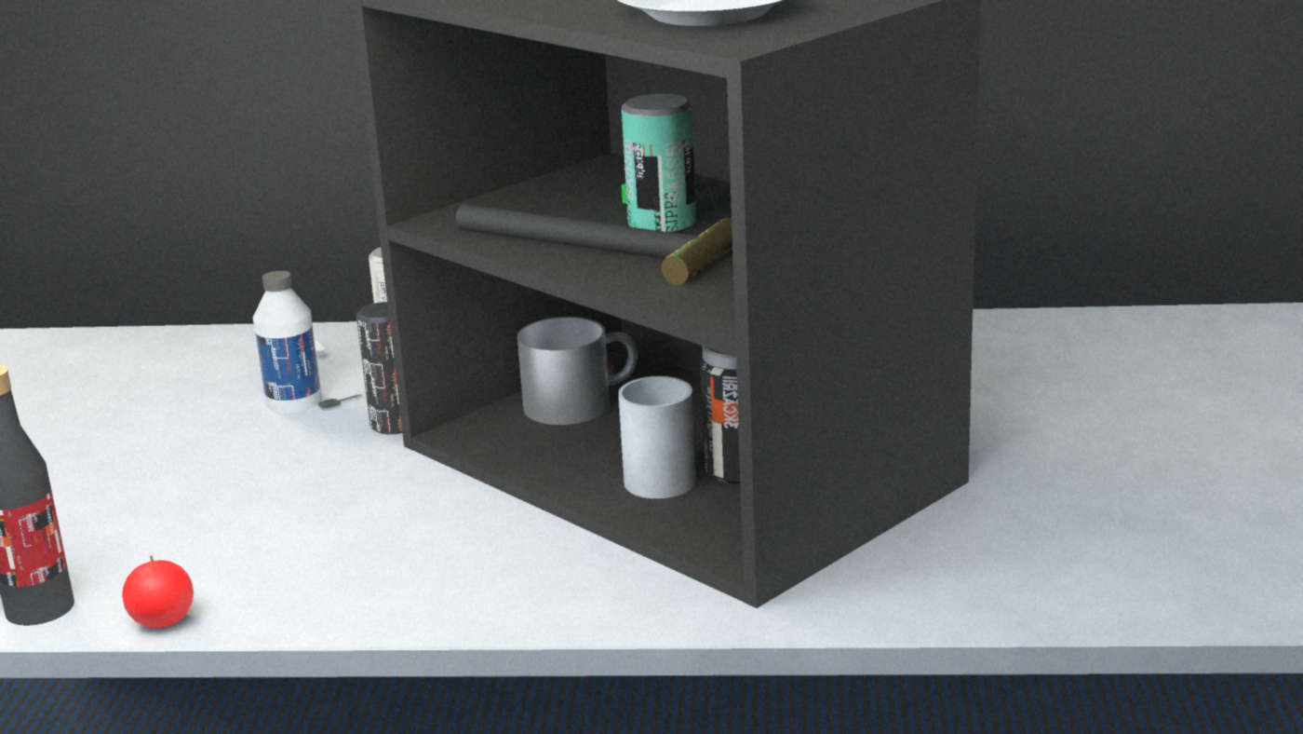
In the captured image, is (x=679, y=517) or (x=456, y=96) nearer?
(x=679, y=517)

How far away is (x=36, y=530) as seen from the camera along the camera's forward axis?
1.540m

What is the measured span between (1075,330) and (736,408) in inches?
22.31

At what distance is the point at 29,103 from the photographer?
7.631 ft

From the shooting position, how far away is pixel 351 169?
2332 millimetres

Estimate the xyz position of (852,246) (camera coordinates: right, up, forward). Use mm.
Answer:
(169, 102, 1501)

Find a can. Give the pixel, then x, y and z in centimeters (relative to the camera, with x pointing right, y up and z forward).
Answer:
(659, 162), at (0.7, 19.0, 166.0)

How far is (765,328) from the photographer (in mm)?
1447

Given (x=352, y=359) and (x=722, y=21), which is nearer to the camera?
(x=722, y=21)

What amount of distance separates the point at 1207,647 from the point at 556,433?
694mm

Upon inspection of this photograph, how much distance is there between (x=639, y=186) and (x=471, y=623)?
1.441 ft

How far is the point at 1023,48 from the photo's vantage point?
220.9 cm

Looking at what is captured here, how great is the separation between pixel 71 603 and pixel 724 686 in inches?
45.88

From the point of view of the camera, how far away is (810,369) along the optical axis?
1.503 m

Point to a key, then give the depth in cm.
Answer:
(335, 402), 196.9 cm

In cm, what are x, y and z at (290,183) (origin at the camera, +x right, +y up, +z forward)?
(-47.5, 24.1, 234.6)

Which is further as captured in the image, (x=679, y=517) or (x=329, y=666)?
(x=679, y=517)

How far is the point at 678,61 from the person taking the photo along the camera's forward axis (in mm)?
1392

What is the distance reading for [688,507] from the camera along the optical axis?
1681mm
